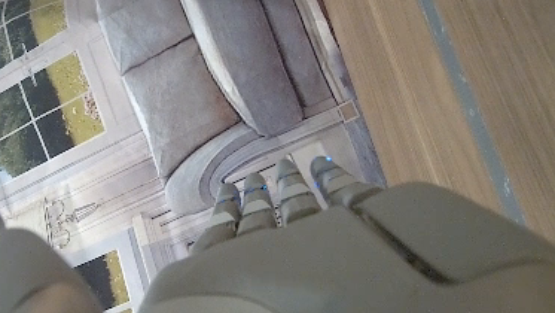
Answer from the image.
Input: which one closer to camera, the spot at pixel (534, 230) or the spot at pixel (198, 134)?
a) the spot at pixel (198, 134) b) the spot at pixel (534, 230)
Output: b)
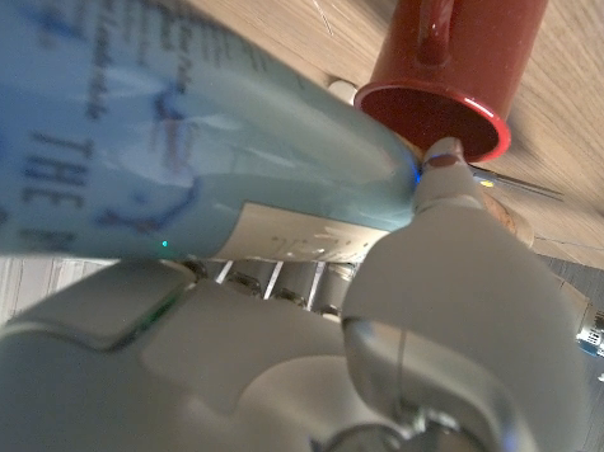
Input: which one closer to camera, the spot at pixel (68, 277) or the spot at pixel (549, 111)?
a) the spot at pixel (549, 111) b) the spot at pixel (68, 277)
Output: a)
